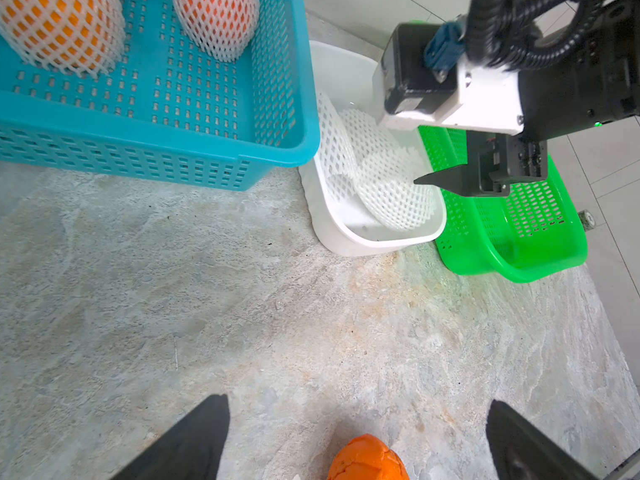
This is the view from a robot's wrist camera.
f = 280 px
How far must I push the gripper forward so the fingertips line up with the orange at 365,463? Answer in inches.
2.2 inches
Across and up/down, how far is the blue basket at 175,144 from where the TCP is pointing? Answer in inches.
left 4.3 inches, up 2.5 inches
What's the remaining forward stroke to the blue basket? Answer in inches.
4.4 inches
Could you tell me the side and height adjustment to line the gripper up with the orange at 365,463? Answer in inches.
right 0.1 inches, down 5.6 inches
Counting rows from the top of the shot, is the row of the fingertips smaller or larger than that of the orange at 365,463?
smaller
